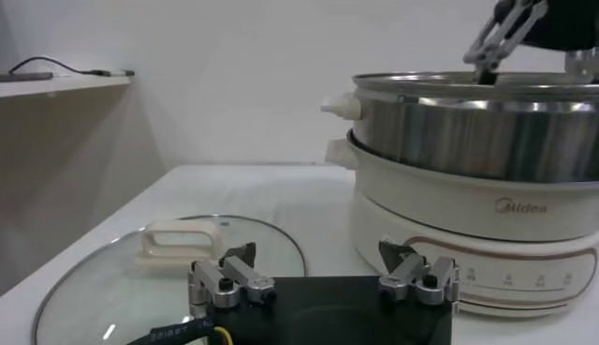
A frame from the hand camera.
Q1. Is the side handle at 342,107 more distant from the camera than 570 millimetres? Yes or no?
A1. No

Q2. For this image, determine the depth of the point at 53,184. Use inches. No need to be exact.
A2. 32 inches

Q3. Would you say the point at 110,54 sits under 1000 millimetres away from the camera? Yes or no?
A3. Yes

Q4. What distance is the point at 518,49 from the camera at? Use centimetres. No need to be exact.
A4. 63 centimetres

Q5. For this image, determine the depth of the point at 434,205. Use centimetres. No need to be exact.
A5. 28 centimetres

